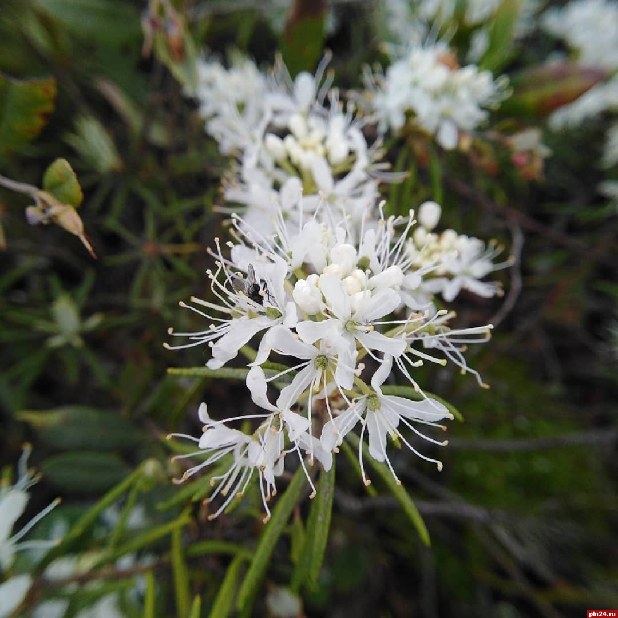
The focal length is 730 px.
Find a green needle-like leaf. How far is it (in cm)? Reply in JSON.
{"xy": [271, 537], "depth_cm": 8.2}
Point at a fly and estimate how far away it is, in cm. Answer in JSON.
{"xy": [252, 286], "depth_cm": 7.8}
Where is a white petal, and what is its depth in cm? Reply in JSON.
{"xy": [416, 408], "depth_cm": 7.6}
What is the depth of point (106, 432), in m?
0.119
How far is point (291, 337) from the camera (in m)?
0.072
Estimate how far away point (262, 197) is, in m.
0.092
